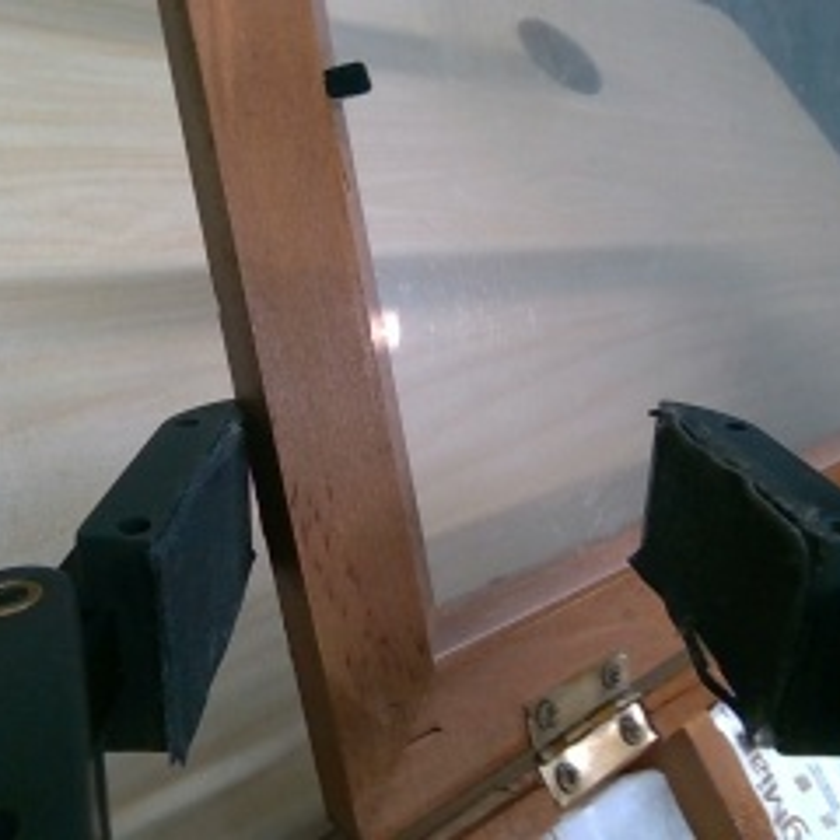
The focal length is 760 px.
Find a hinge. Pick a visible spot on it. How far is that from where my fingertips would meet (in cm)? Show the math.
Where the fingertips would meet: at (453, 470), depth ≈ 11.4 cm
Hinge: at (593, 733), depth ≈ 11.9 cm
Ahead = object depth − fingertip depth = 11.9 − 11.4 = 0.5 cm
Right of the fingertips ≈ 2.3 cm
Down from the fingertips ≈ 4.2 cm
Total distance = √(ahead² + right² + down²) = √(0.5² + 2.3² + 4.2²) = 4.8 cm
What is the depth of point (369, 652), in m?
0.091
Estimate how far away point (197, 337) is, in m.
0.181
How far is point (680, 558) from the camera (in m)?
0.088
